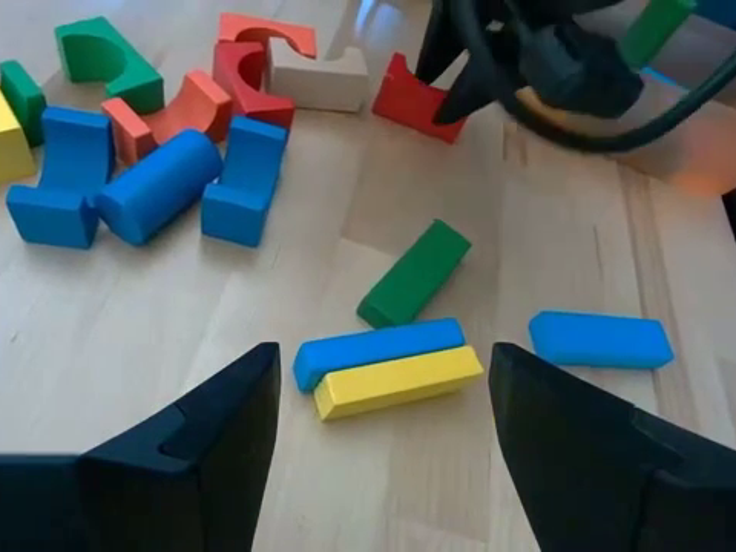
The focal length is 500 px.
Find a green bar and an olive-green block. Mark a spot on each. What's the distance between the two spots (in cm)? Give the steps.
Green bar: pixel (390, 307), depth ~ 23.8 cm
Olive-green block: pixel (100, 59), depth ~ 27.8 cm
Gap across the image ~ 21.0 cm
Depth gap = 27.8 - 23.8 = 4.0 cm
Straight-line distance = sqrt(gap across the image**2 + depth gap**2) = sqrt(21.0**2 + 4.0**2) = 21.4 cm
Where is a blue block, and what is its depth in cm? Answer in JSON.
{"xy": [328, 354], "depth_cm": 20.7}
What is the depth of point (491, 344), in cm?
25.9
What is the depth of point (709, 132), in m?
0.34
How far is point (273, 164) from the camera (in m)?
0.27
